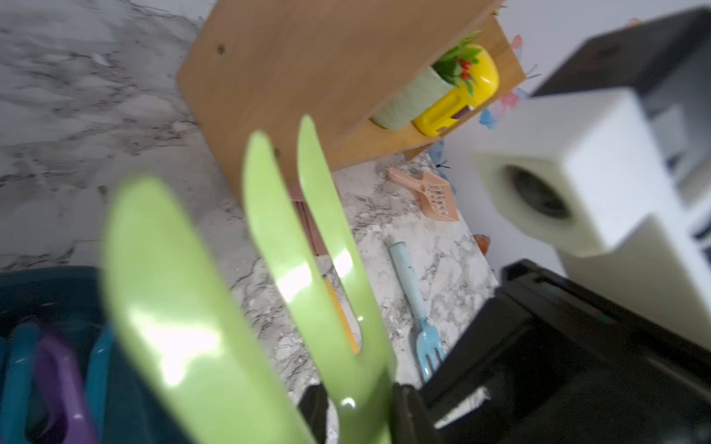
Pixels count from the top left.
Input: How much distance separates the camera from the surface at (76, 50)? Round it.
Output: Approximately 25cm.
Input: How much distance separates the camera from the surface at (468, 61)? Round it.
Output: Approximately 32cm.
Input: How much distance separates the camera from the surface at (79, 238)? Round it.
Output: Approximately 20cm.
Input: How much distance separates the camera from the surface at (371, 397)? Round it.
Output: Approximately 8cm.
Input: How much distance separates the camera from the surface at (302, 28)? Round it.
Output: Approximately 22cm.
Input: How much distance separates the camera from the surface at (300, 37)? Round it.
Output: Approximately 22cm.
